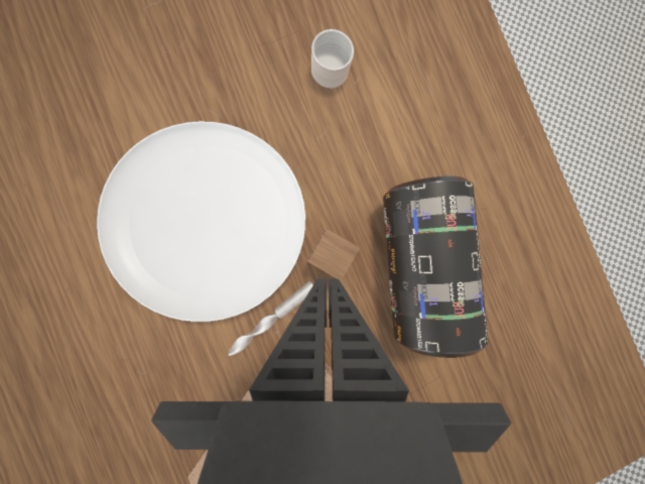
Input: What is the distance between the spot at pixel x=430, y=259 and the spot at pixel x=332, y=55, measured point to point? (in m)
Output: 0.202
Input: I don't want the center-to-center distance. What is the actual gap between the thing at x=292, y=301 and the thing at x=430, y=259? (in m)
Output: 0.061
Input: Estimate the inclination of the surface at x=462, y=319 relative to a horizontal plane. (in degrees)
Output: 0
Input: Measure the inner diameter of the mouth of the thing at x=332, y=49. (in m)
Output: 0.032
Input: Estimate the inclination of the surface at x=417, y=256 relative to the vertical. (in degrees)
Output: 47
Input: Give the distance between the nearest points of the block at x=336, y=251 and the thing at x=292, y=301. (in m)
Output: 0.013
